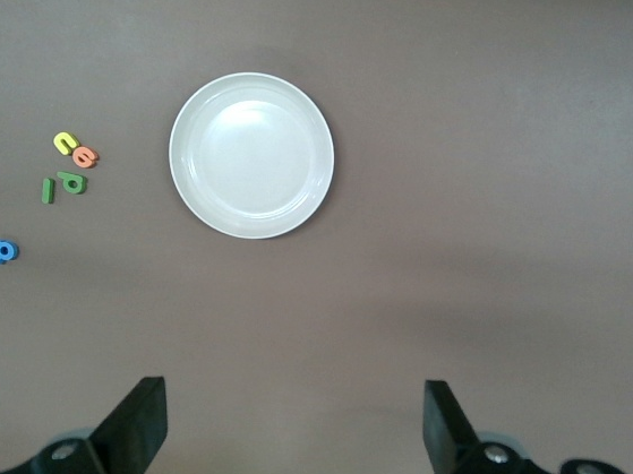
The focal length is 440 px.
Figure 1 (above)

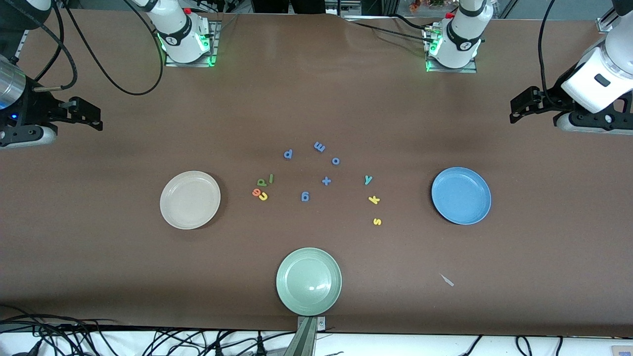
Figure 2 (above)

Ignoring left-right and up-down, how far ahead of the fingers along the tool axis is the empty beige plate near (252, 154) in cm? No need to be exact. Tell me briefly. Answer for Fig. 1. Roughly 40 cm.
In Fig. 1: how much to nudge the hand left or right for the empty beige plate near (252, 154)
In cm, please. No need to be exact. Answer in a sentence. I'd say 8 cm to the left.
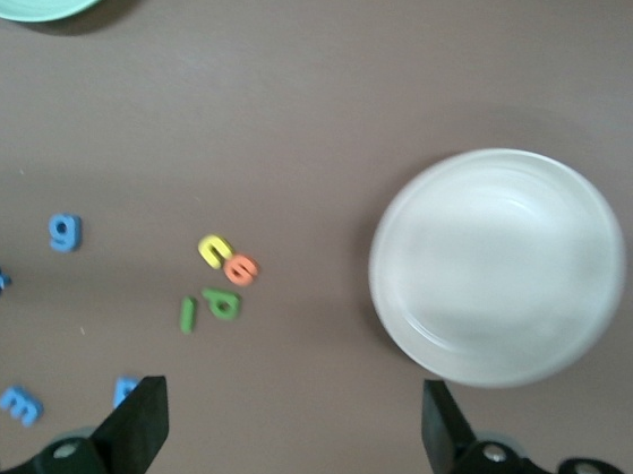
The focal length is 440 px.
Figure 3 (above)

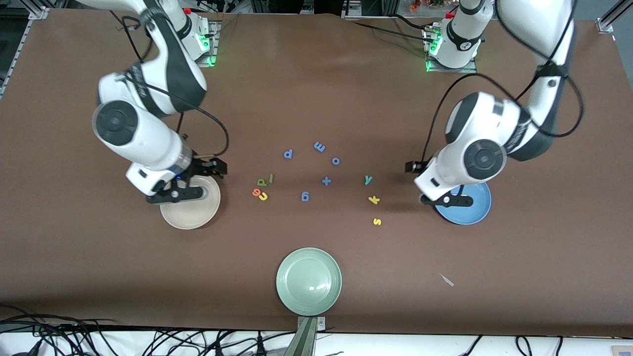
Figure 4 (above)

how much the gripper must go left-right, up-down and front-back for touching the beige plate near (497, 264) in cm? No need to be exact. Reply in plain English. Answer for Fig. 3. About 16 cm to the right, 1 cm up and 21 cm forward.
